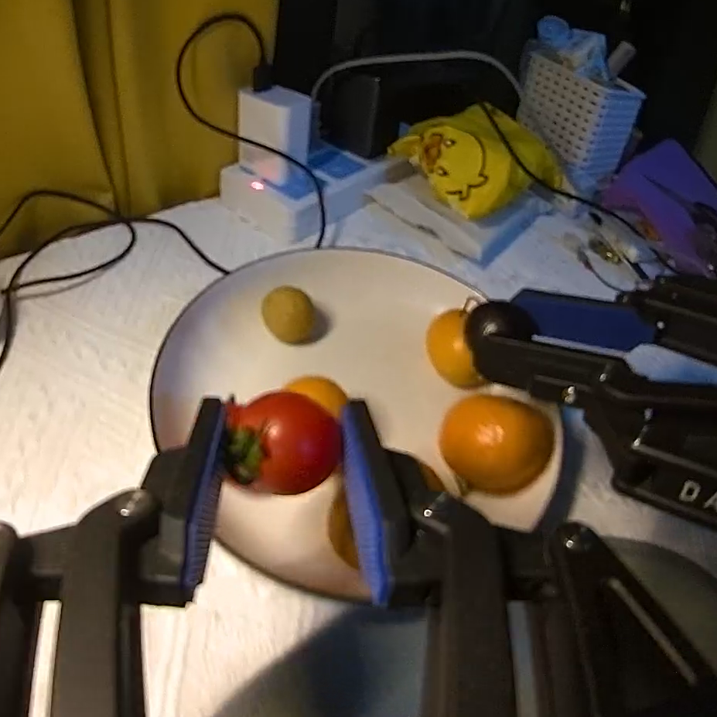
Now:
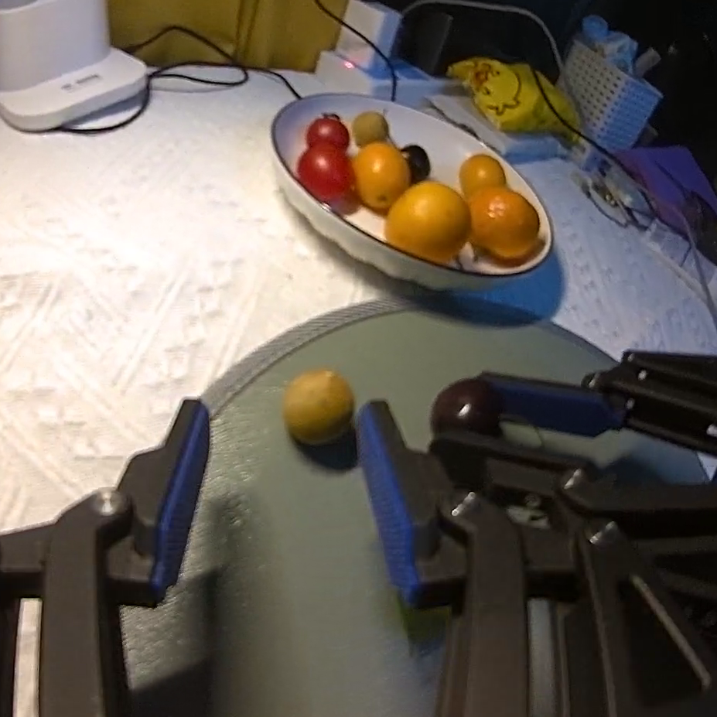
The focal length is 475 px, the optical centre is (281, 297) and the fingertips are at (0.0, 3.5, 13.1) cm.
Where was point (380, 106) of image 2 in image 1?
[303, 268]
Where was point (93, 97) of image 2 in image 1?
out of view
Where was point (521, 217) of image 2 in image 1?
[525, 437]
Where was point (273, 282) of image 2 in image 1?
[197, 630]
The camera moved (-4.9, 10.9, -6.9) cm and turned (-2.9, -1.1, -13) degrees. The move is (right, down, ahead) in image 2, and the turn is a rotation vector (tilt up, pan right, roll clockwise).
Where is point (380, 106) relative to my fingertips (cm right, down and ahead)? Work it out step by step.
Same point in image 1: (303, 268)
Lens distortion: too large to triangulate
Estimated depth ≈ 31.5 cm
Right of the camera ≈ 7.1 cm
Down from the camera ≈ -13.7 cm
Offset = (right, down, depth) - fingertips = (7.1, -13.7, 31.5) - (0.0, 3.5, 13.1) = (7.1, -17.2, 18.4) cm
Would the fingertips close on that exact spot? no
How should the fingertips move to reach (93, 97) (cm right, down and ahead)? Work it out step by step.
Same point in image 1: out of view, so can't triangulate
Estimated depth ≈ 26.1 cm
Right of the camera ≈ -11.7 cm
Down from the camera ≈ -12.5 cm
Offset = (right, down, depth) - fingertips = (-11.7, -12.5, 26.1) - (0.0, 3.5, 13.1) = (-11.7, -16.0, 13.0) cm
Would the fingertips close on that exact spot? no
